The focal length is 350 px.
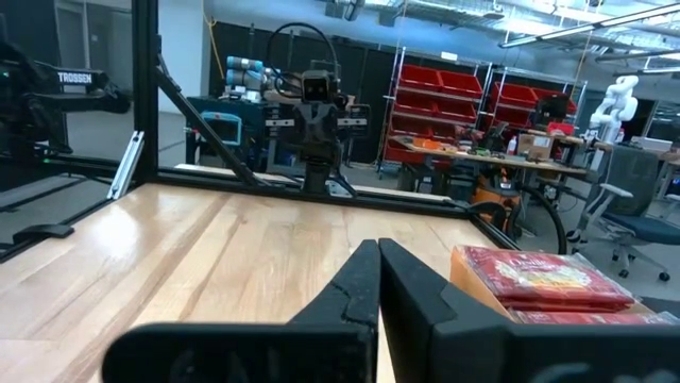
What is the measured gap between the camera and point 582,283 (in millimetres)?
408

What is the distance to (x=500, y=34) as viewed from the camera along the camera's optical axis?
15.318 feet

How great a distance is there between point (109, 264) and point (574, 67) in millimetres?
5789

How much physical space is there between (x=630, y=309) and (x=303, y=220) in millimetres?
486

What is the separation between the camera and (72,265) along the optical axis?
0.409 meters

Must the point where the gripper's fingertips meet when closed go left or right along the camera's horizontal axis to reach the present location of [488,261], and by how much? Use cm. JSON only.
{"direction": "right", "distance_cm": 17.6}

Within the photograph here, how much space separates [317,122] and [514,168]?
320.6 cm

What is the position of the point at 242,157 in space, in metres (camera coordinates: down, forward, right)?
(-0.279, 2.702, -0.780)

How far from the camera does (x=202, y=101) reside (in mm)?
2604

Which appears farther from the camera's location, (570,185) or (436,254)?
(570,185)

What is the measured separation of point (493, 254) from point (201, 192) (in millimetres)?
569

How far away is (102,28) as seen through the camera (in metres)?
4.432

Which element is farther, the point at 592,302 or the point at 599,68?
the point at 599,68

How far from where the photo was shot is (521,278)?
1.342ft

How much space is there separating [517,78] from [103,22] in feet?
17.827

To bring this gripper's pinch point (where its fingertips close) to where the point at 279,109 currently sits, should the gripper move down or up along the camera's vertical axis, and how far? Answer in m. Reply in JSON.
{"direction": "up", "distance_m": 0.162}

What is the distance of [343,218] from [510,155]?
3.089 meters

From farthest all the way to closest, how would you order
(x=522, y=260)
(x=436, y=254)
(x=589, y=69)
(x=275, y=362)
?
(x=589, y=69)
(x=436, y=254)
(x=522, y=260)
(x=275, y=362)

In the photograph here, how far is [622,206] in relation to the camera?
2864mm

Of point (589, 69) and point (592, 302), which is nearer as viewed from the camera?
point (592, 302)

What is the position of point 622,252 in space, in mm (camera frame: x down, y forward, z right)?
(505, 2894, 2392)

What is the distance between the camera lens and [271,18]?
4.603 m

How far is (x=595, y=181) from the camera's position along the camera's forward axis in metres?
3.024

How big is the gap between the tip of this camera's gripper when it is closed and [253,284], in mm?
356

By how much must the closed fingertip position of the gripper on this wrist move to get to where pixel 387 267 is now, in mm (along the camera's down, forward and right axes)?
(0, -24, 1)

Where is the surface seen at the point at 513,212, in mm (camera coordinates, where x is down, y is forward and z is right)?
(167, 3040, 1532)

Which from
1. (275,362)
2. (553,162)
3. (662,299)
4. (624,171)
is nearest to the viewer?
(275,362)
